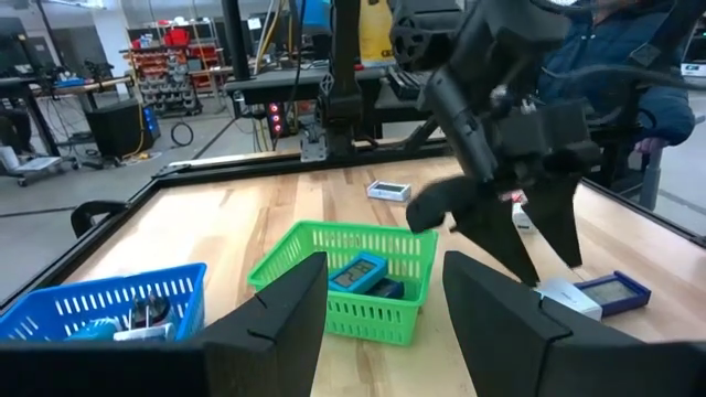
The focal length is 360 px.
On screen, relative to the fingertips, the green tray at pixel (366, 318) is lower.
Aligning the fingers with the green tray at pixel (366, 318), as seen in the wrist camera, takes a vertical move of 12.5 cm down.
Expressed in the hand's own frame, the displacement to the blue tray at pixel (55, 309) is 27.6 cm left, 14.0 cm down and 16.3 cm forward.
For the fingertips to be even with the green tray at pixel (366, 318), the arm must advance 13.4 cm.
